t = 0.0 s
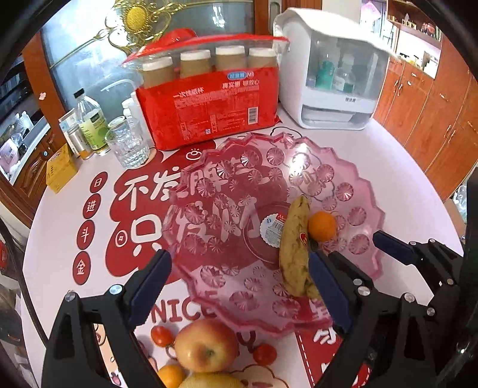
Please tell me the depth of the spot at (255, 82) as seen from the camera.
~29.7 cm.

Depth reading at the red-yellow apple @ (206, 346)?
~13.1 cm.

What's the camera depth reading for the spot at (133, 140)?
~33.0 cm.

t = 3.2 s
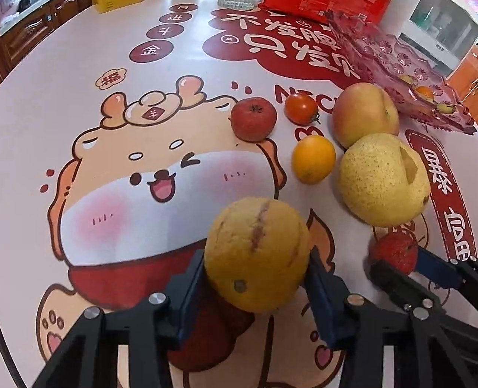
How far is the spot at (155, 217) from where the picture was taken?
~13.9 cm.

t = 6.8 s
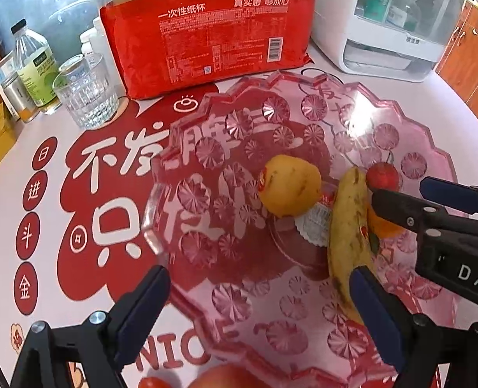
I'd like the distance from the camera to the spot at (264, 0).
~22.4 cm.

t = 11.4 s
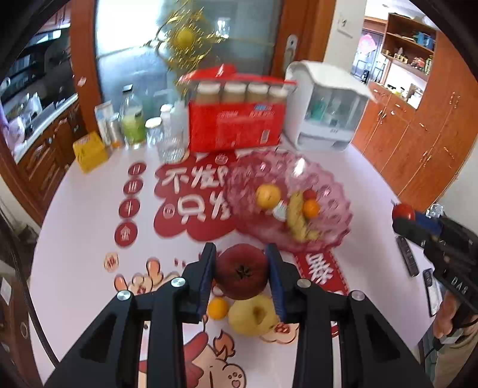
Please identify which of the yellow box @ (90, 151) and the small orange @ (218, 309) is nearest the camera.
The small orange.

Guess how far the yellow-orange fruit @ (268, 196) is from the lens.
~36.0 cm.

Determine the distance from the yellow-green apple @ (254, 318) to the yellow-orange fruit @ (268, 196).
~22.8 cm.

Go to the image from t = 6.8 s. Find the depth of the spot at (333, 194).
~22.5 cm.

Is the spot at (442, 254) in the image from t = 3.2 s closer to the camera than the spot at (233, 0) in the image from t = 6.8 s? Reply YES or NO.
YES.

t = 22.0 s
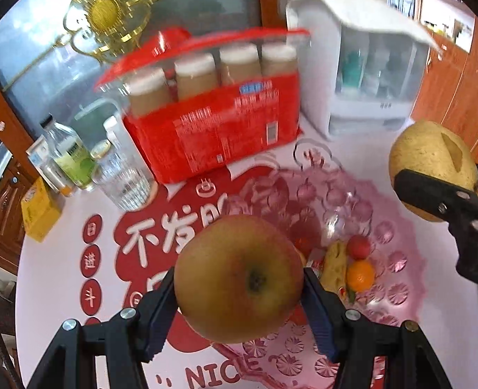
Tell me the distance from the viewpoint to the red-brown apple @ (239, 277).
~8.1 cm.

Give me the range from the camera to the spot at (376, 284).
~21.7 cm.

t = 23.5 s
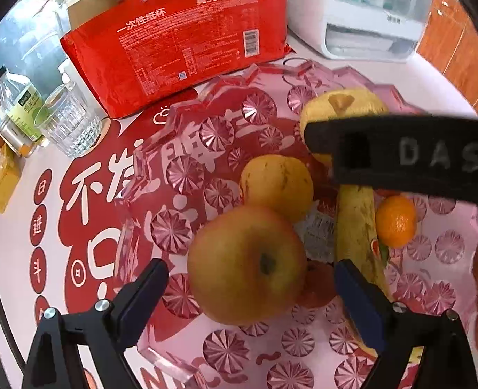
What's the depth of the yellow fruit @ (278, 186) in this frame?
~12.7 cm.

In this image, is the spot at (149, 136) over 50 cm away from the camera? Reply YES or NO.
NO.

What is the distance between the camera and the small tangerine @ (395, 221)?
~12.3 cm.

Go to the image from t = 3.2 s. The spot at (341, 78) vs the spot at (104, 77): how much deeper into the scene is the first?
~6.3 cm.

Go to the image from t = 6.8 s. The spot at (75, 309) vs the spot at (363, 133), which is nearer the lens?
The spot at (75, 309).

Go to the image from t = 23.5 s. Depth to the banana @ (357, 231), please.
~12.8 cm.

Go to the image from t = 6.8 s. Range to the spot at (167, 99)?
~31.1 cm.

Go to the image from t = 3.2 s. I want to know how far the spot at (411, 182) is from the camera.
~11.6 cm.

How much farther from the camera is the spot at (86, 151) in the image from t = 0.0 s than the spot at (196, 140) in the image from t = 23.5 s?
21.9 cm.

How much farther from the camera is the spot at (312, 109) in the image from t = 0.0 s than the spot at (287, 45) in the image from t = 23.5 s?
6.5 cm.

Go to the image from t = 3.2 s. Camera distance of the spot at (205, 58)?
~23.0 cm.

